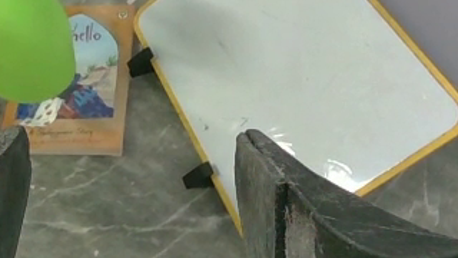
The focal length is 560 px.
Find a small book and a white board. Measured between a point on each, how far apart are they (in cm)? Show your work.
Small book: pixel (80, 121), depth ~ 58.4 cm
White board: pixel (268, 39), depth ~ 53.5 cm
Gap across the image ~ 20.1 cm
Depth gap = 58.4 - 53.5 = 4.9 cm
Distance = sqrt(gap across the image**2 + depth gap**2) = sqrt(20.1**2 + 4.9**2) = 20.7 cm
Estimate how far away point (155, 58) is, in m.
0.60
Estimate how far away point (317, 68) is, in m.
0.50
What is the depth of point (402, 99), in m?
0.45
